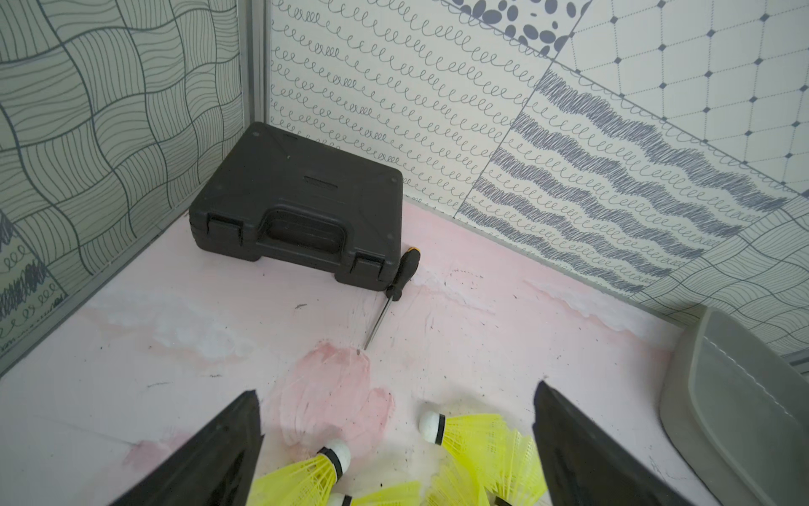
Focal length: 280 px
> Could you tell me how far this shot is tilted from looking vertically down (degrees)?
45°.
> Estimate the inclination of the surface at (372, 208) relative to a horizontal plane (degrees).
2°.
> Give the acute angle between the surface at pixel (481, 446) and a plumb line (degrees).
56°.
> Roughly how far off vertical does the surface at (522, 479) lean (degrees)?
65°.
